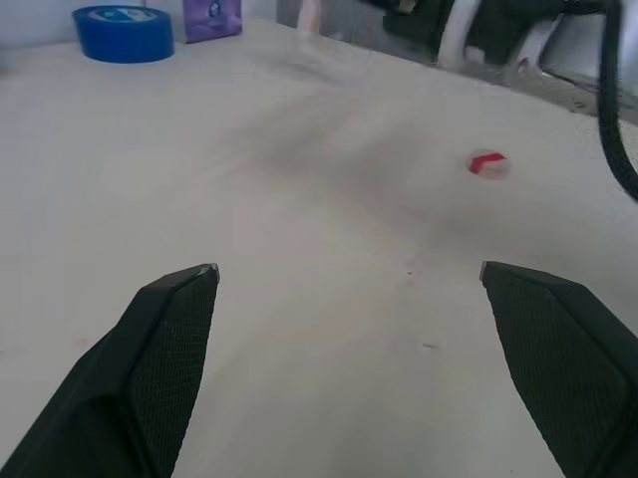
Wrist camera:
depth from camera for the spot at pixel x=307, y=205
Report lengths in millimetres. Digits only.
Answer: 293
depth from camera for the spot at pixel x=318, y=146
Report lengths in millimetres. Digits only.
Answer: 368
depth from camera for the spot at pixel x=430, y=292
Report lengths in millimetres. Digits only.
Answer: 234
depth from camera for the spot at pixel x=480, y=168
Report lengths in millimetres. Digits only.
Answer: 354
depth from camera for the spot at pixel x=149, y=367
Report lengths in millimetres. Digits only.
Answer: 63
